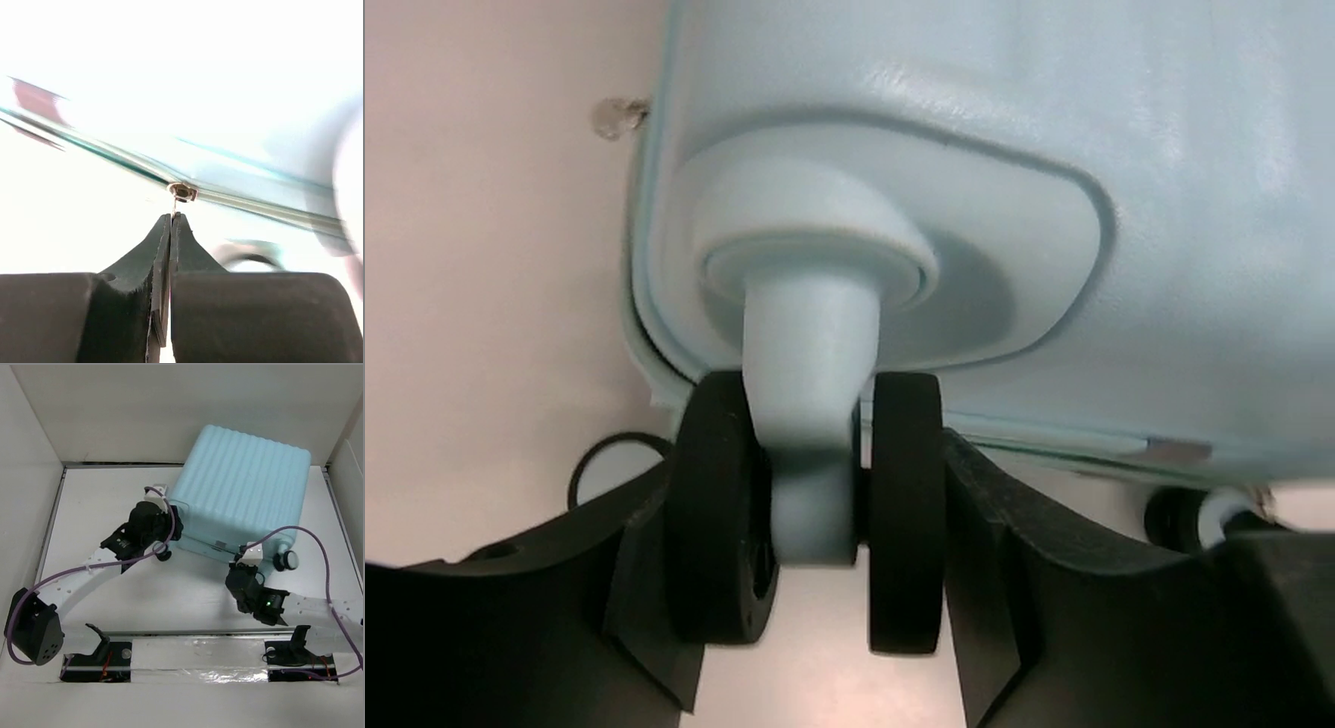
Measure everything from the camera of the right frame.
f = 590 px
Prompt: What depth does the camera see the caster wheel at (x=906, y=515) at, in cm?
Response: ~9.4 cm

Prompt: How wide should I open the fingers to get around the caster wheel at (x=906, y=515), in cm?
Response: ~1.2 cm

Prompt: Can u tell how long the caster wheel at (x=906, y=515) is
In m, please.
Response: ~0.048 m

